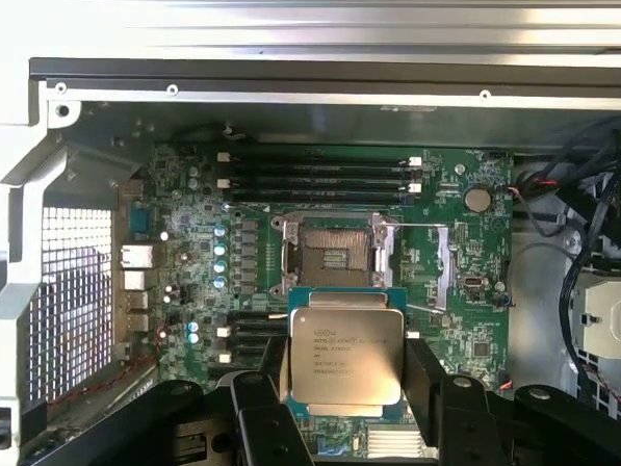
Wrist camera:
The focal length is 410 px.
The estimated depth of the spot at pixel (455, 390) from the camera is 0.102 m.
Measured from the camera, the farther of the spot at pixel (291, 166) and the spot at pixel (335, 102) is the spot at pixel (291, 166).
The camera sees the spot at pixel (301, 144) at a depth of 0.331 m.
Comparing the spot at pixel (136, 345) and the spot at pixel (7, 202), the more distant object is the spot at pixel (136, 345).
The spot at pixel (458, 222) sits 0.333 m from the camera.
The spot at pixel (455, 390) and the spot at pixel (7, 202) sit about 0.216 m from each other.
